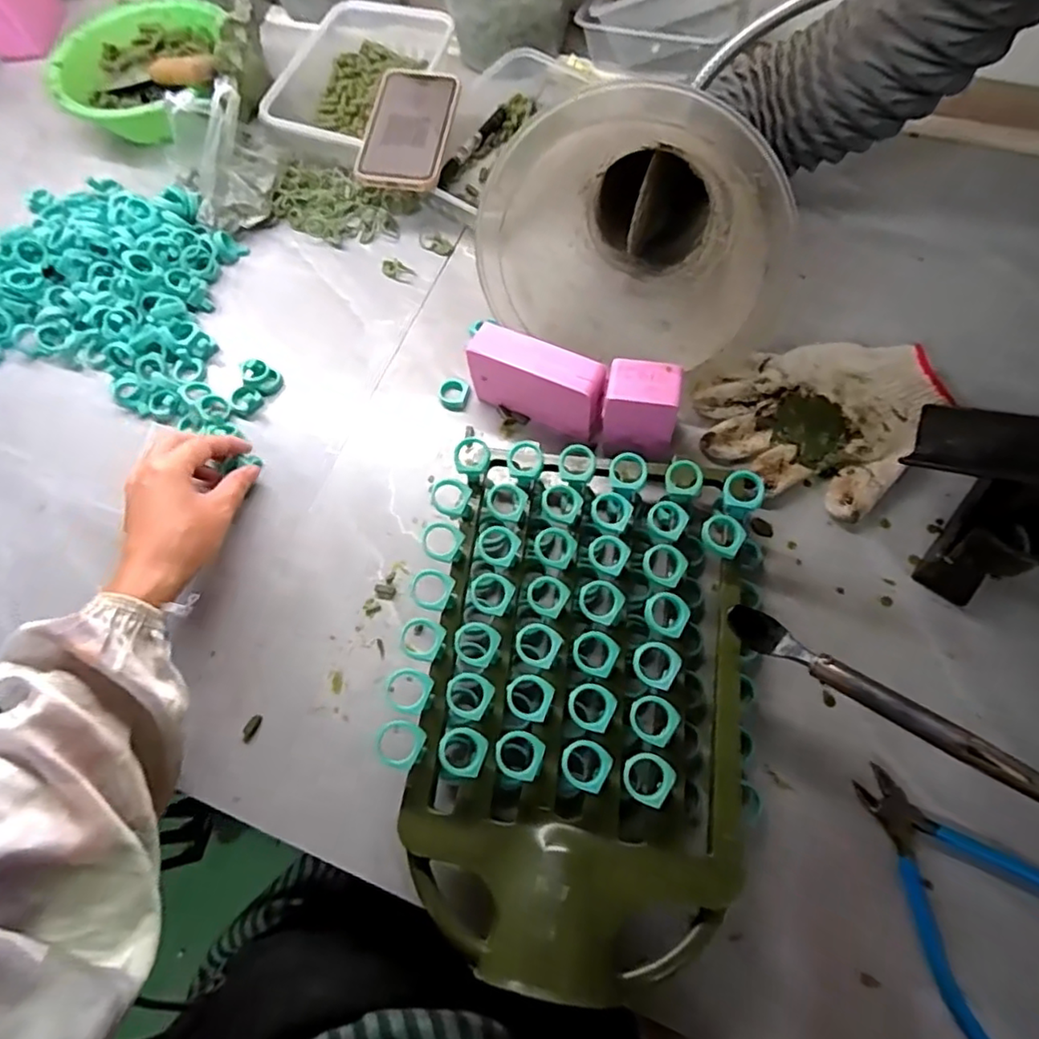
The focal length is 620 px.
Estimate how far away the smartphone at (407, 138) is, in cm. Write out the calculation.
Edges: (421, 71), (391, 189)
Physical size across the line of sight ~ 11.8 cm
Size in the image = sqrt((421 - 391)**2 + (189 - 71)**2) = 122 px
Distance from the camera = focal length * physical size / size in the image = 620 * 11.8 / 122 = 60.0 cm
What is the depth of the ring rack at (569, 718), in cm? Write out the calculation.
Edges: (577, 447), (552, 1003)
Physical size across the line of sight ~ 36.7 cm
Size in the image = sqrt((577 - 552)**2 + (1003 - 447)**2) = 557 px
Distance from the camera = focal length * physical size / size in the image = 620 * 36.7 / 557 = 40.9 cm
